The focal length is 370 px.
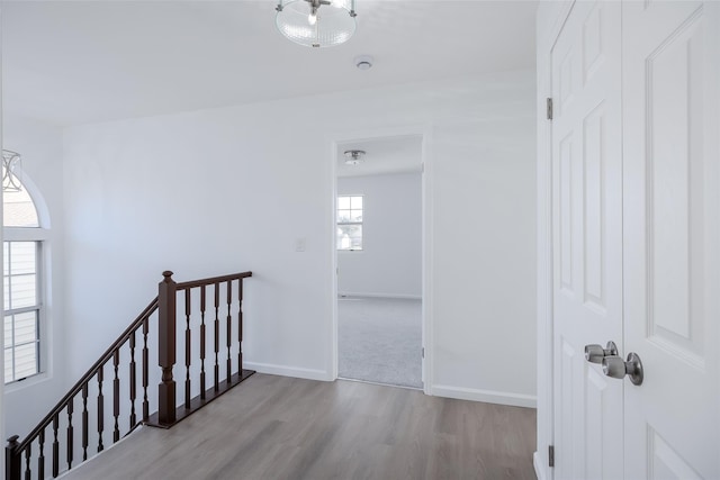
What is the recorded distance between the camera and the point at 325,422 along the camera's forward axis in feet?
8.02

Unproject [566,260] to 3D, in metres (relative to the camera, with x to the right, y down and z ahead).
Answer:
(0.80, 0.08, 1.44)

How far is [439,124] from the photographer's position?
288cm

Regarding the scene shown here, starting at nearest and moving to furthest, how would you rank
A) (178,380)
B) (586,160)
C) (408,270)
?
(586,160) < (178,380) < (408,270)

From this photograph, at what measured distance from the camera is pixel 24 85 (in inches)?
119

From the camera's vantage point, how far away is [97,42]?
2.36 m

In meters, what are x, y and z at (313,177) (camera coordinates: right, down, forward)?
(-0.41, -0.55, 3.21)

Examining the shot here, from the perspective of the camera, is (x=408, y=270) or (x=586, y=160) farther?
(x=408, y=270)

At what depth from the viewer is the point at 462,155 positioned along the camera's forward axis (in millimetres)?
2814

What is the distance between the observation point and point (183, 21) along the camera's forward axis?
2.15 meters

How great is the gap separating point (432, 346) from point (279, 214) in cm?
173

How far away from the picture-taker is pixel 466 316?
282cm

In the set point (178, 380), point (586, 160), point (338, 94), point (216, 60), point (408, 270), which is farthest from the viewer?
point (408, 270)

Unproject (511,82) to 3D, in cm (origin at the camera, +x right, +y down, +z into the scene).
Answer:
(112, -116, 272)

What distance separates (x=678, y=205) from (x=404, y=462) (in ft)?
6.13

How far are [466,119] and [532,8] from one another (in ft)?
2.89

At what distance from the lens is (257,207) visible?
3.40m

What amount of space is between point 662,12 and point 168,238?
399 cm

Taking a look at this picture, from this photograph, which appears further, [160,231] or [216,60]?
[160,231]

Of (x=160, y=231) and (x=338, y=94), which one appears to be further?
(x=160, y=231)

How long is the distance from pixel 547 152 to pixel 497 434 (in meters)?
1.72

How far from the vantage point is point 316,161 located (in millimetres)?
3201

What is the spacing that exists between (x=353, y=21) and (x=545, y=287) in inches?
61.2
